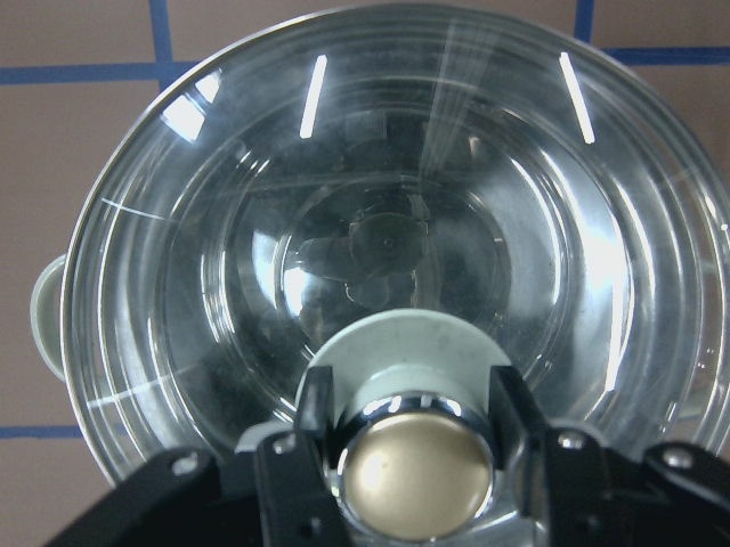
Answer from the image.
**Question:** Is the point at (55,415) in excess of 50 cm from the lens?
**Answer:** No

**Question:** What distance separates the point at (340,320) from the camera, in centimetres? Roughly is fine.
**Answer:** 29 cm

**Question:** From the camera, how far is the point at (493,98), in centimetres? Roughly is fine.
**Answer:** 19 cm

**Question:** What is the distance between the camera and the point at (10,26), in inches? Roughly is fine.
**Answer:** 11 in

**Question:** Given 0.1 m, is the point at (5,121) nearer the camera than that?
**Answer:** No

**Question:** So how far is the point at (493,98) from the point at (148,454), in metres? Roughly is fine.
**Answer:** 0.19 m

